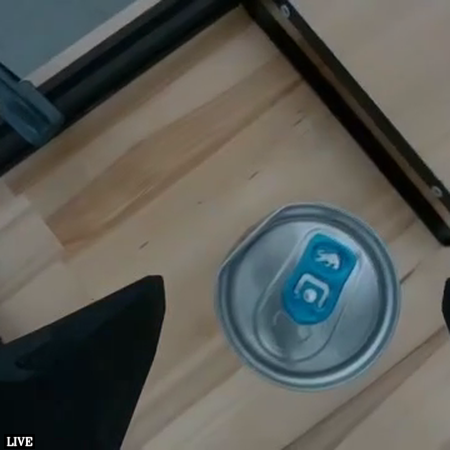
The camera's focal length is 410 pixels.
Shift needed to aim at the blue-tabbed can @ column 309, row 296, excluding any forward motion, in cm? left 0.1 cm / up 0.0 cm
